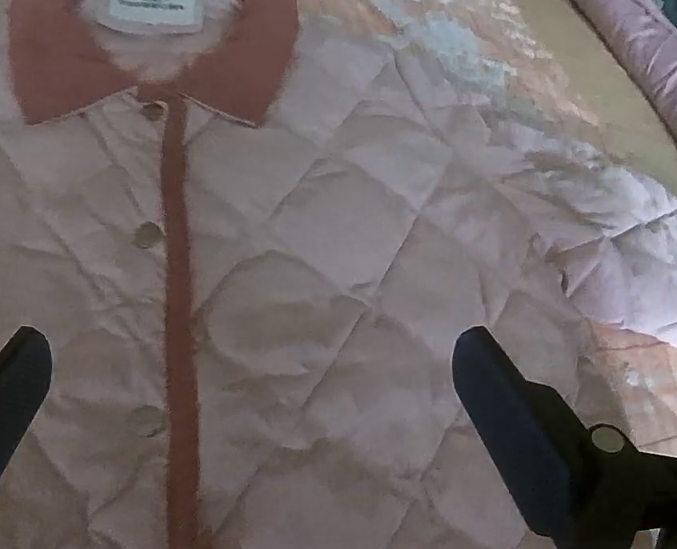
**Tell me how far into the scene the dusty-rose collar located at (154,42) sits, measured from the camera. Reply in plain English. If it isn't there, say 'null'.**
The depth of the dusty-rose collar located at (154,42) is 31.9 centimetres.

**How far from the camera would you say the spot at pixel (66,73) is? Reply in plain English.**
The estimated depth of the spot at pixel (66,73) from the camera is 27.0 centimetres.

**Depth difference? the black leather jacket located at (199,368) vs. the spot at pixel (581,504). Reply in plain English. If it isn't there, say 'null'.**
null

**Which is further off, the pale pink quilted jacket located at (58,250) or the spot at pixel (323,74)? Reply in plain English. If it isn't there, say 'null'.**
Comparing the spot at pixel (323,74) and the pale pink quilted jacket located at (58,250), the more distant object is the spot at pixel (323,74).

